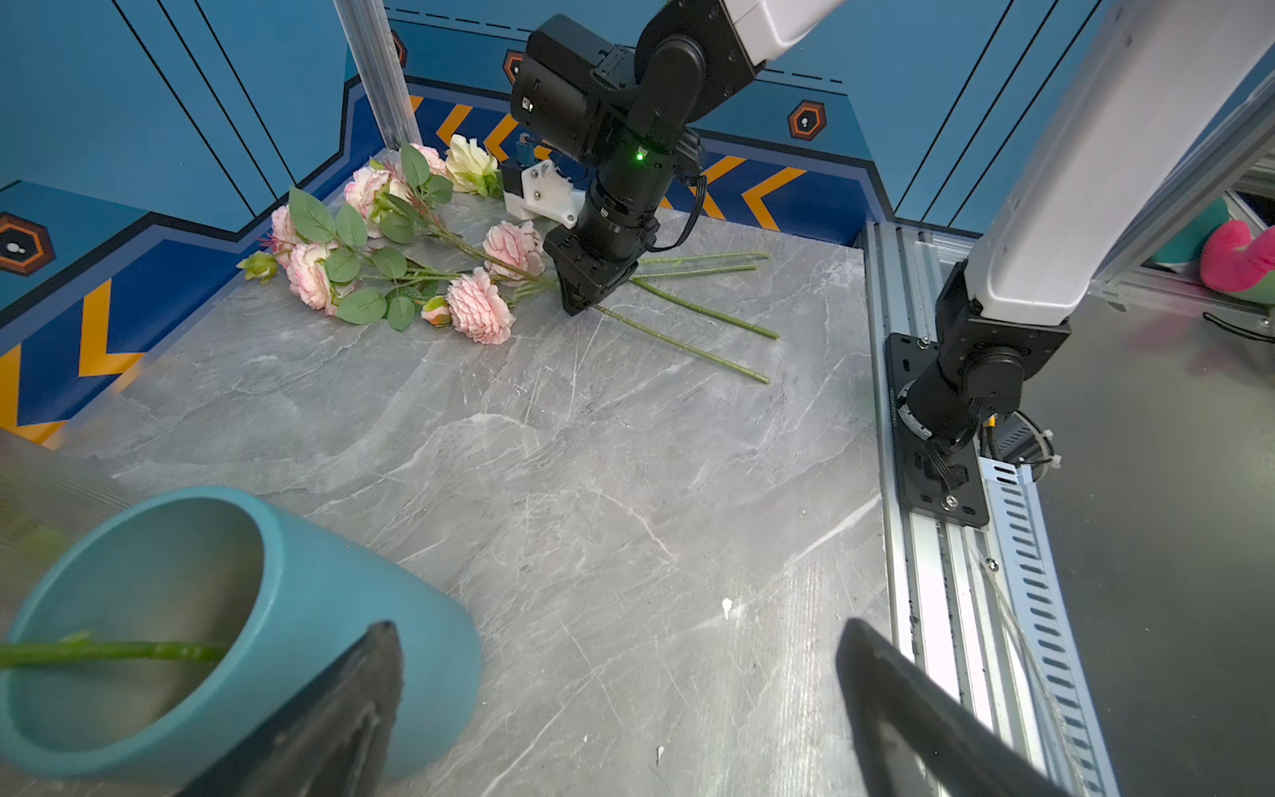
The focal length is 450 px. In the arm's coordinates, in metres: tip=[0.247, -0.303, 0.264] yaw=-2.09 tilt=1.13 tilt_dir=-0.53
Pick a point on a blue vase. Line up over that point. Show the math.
Blue vase: pixel (206, 566)
Going straight down, the gripper lands at: (607, 725)
Offset right in the image ≈ -0.148 m
Offset up in the image ≈ 0.037 m
Image right, in the arm's axes = (cos(yaw), sin(yaw)) = (cos(-2.09), sin(-2.09)) = (-0.496, -0.868)
Image up, in the arm's axes = (-sin(yaw), cos(yaw)) = (0.868, -0.496)
Move = offset right * image right + offset up * image up = -0.148 * (-0.496, -0.868) + 0.037 * (0.868, -0.496) = (0.106, 0.110) m
Target = tip + move = (0.247, -0.303) + (0.106, 0.110) = (0.353, -0.193) m
Length of the move = sqrt(0.106^2 + 0.110^2) = 0.153 m
Lined up already (within 0.02 m)? 0.153 >= 0.02, so no
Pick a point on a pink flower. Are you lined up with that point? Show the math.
Pink flower: pixel (480, 311)
Going straight down, the gripper lands at: (607, 725)
Offset right in the image ≈ -0.127 m
Offset up in the image ≈ 0.310 m
Image right, in the arm's axes = (cos(yaw), sin(yaw)) = (cos(-2.09), sin(-2.09)) = (-0.496, -0.868)
Image up, in the arm's axes = (-sin(yaw), cos(yaw)) = (0.868, -0.496)
Move = offset right * image right + offset up * image up = -0.127 * (-0.496, -0.868) + 0.310 * (0.868, -0.496) = (0.332, -0.044) m
Target = tip + move = (0.247, -0.303) + (0.332, -0.044) = (0.579, -0.347) m
Length of the move = sqrt(0.332^2 + (-0.044)^2) = 0.335 m
Lined up (within 0.02 m)? 0.335 >= 0.02, so no
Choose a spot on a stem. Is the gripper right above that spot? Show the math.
Stem: pixel (737, 366)
Going straight down, the gripper lands at: (607, 725)
Offset right in the image ≈ 0.133 m
Offset up in the image ≈ 0.287 m
Image right, in the arm's axes = (cos(yaw), sin(yaw)) = (cos(-2.09), sin(-2.09)) = (-0.496, -0.868)
Image up, in the arm's axes = (-sin(yaw), cos(yaw)) = (0.868, -0.496)
Move = offset right * image right + offset up * image up = 0.133 * (-0.496, -0.868) + 0.287 * (0.868, -0.496) = (0.183, -0.258) m
Target = tip + move = (0.247, -0.303) + (0.183, -0.258) = (0.430, -0.561) m
Length of the move = sqrt(0.183^2 + (-0.258)^2) = 0.316 m
Lined up (within 0.02 m)? 0.316 >= 0.02, so no
